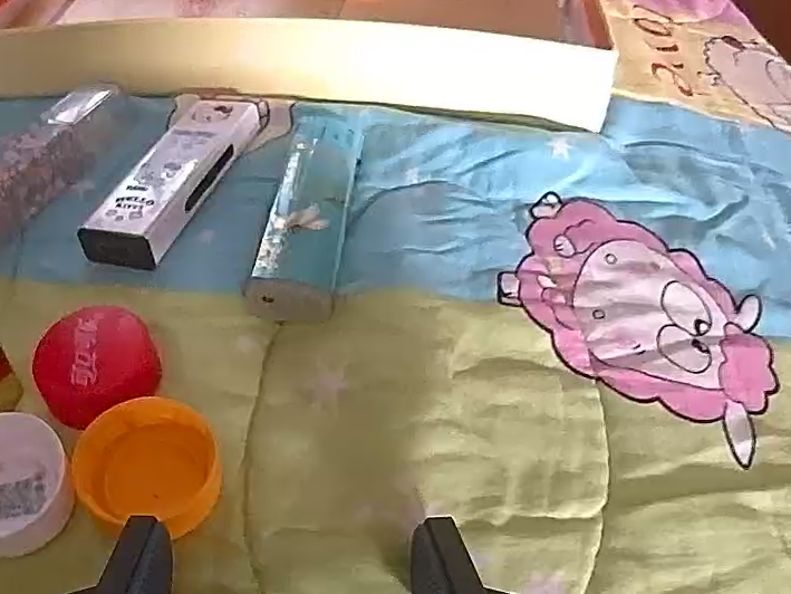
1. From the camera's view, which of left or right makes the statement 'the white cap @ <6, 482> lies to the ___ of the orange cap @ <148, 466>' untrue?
right
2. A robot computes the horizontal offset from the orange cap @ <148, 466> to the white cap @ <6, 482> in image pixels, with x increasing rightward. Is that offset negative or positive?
negative
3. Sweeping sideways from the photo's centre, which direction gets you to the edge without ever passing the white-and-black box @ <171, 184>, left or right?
right
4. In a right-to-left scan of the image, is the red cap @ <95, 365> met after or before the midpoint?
after
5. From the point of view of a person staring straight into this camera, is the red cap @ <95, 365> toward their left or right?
right
